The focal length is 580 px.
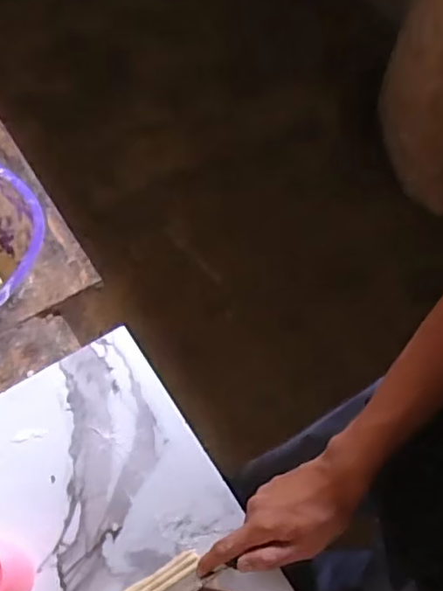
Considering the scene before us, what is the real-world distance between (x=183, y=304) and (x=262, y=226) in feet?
1.62

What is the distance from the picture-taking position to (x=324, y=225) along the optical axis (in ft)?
6.44

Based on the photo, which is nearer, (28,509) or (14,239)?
(28,509)

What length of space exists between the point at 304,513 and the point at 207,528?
0.14 m

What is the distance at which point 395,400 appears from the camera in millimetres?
475

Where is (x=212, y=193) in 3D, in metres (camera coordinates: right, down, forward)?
(-0.029, -0.302, 1.917)

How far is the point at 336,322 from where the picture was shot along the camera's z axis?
1608 mm

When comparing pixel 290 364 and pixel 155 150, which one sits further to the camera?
pixel 155 150

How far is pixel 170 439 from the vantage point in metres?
0.61

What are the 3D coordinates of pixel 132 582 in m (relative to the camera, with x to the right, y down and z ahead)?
(-0.089, 0.285, 0.537)

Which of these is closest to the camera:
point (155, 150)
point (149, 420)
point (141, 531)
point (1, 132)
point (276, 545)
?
point (276, 545)

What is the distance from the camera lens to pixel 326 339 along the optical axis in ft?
5.24

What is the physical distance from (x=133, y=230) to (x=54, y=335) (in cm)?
122.3

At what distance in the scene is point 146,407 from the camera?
63.0 cm

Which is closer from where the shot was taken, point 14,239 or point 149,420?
point 149,420

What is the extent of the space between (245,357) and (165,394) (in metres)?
0.95

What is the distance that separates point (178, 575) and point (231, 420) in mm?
1007

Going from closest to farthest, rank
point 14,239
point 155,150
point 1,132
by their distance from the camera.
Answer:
point 14,239 < point 1,132 < point 155,150

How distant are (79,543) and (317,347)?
3.675 feet

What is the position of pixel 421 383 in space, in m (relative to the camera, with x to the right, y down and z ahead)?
(0.160, 0.072, 0.465)

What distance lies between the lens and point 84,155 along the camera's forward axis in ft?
6.08

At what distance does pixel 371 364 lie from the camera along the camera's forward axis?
158.1cm

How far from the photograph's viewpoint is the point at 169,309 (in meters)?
1.60
